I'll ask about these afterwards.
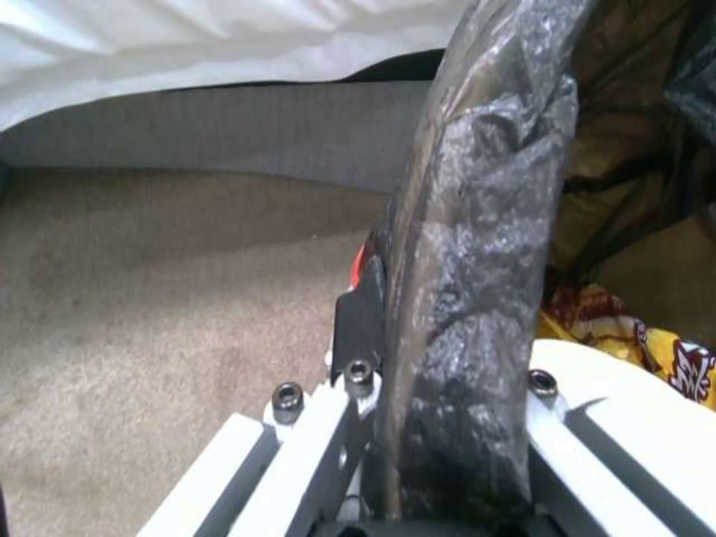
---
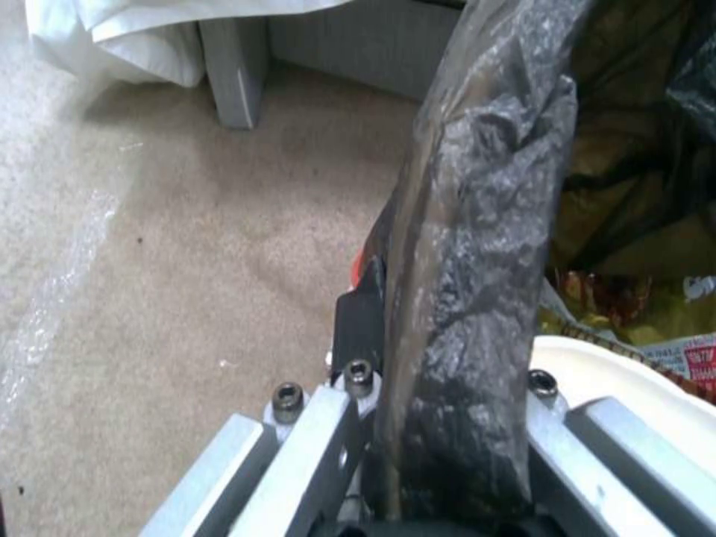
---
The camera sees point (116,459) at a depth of 37 centimetres.
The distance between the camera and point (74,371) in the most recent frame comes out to 40 centimetres.
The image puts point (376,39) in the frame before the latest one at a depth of 35 centimetres.
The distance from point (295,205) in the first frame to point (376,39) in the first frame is 28 centimetres.
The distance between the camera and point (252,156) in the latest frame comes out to 56 centimetres.
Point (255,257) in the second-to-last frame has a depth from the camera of 54 centimetres.
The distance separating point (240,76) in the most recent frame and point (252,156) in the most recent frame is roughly 9 centimetres.
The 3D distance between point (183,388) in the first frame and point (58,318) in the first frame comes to 18 centimetres.
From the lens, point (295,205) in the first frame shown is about 59 centimetres away.
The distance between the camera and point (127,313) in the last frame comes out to 44 centimetres.
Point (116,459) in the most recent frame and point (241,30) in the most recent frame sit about 42 centimetres from each other.
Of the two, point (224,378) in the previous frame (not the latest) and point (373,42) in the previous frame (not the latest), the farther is point (224,378) in the previous frame (not the latest).
